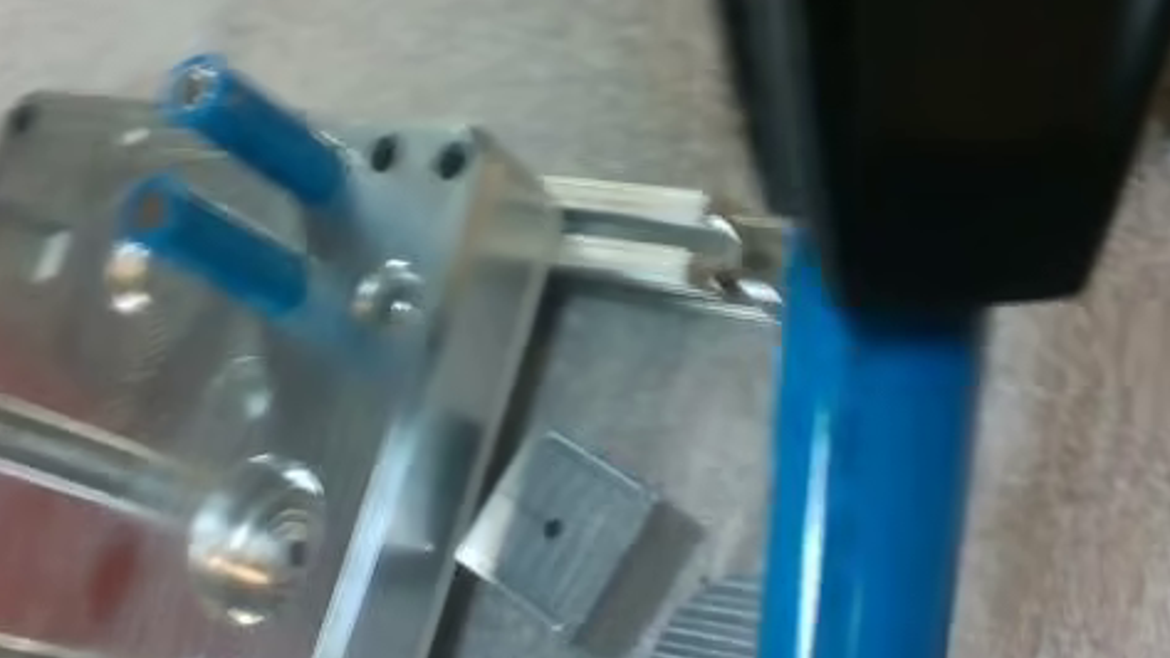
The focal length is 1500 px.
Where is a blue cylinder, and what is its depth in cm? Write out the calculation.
Pixel: (876, 397)
Edges: (773, 510), (962, 527)
Apparent size = sqrt((962 - 773)^2 + (527 - 510)^2) = 190 px
Actual size ≈ 1.7 cm
Distance from the camera = focal length * actual size / apparent size = 1500 * 1.7 / 190 = 13.4 cm
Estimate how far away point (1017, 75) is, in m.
0.100
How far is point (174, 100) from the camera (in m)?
0.352
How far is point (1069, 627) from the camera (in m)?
0.321
